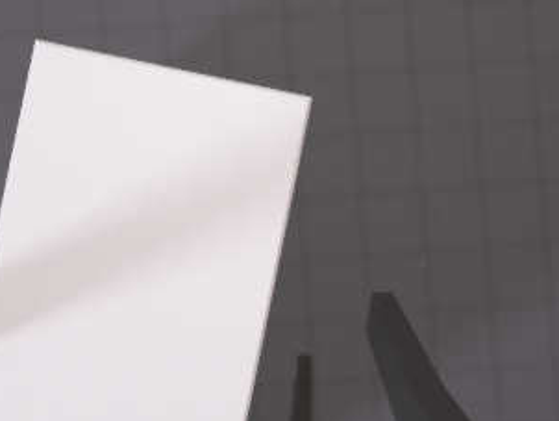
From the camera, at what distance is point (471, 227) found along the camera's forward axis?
0.212 m

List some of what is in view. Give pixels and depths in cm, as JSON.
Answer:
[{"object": "box", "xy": [113, 362], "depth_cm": 12.4}]

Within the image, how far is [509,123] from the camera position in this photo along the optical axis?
21.5 cm

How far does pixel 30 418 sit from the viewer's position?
12.1 cm

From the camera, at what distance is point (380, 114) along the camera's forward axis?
0.689 feet

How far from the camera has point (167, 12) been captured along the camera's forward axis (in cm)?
20.3

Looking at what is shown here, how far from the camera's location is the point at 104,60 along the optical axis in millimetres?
126
